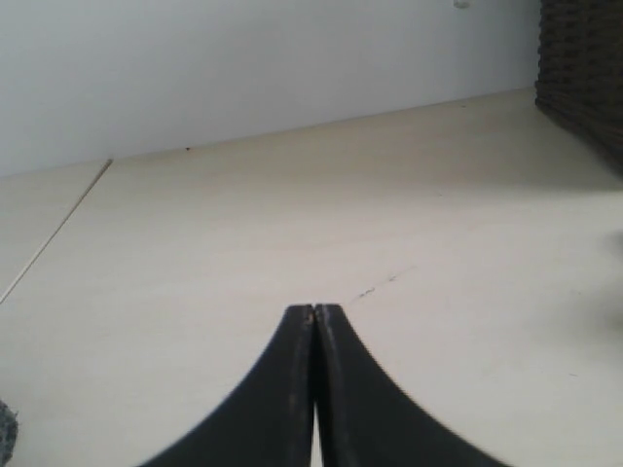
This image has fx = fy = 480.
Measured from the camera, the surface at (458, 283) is 36.3 centimetres away.
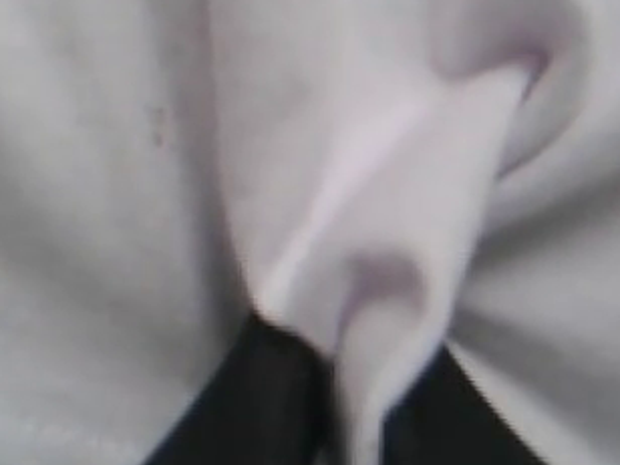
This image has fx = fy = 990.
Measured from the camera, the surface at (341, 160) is 11.2 centimetres away.
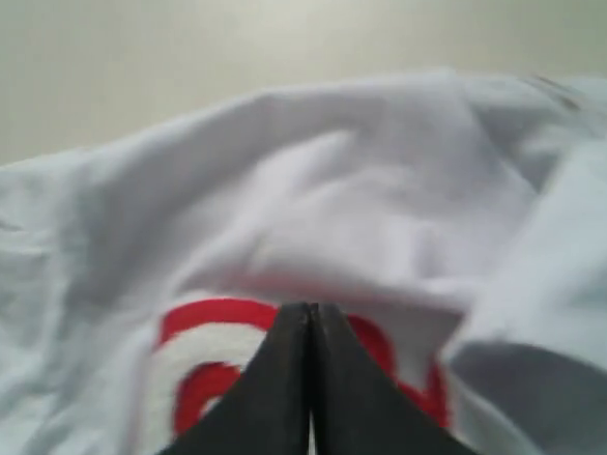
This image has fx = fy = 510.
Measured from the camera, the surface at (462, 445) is 6.6 centimetres away.
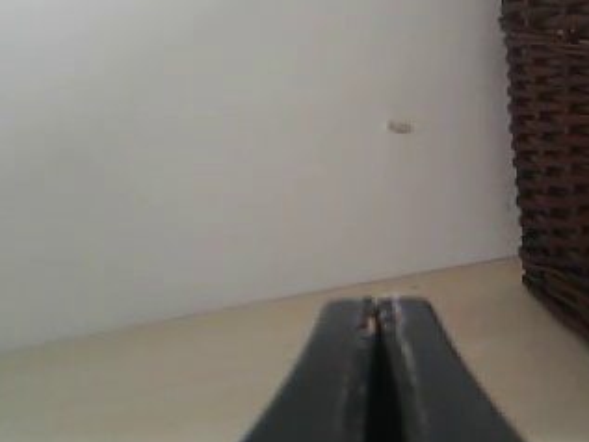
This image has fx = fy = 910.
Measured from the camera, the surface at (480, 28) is 67.3 centimetres away.
